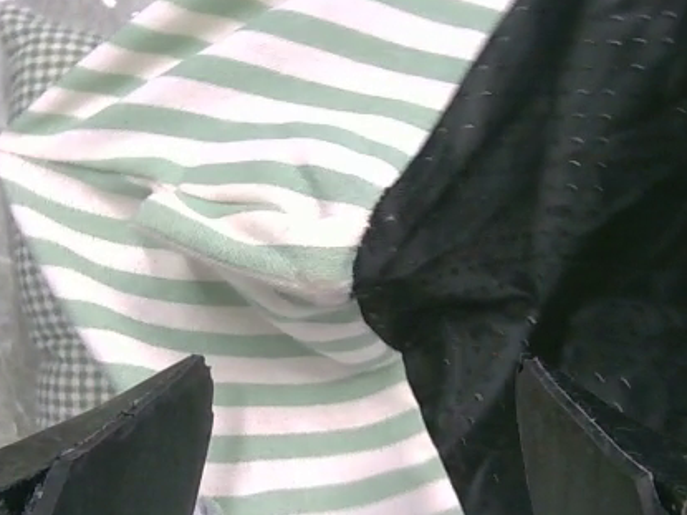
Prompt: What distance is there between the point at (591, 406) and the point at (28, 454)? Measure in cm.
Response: 8.8 cm.

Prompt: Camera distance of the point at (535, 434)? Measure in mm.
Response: 129 mm.

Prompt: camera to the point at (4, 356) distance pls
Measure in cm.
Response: 34.2 cm.

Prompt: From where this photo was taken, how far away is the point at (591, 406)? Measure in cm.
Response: 10.9 cm.

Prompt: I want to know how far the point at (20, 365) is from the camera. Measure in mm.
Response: 344 mm.

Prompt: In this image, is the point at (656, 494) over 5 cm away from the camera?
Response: Yes.

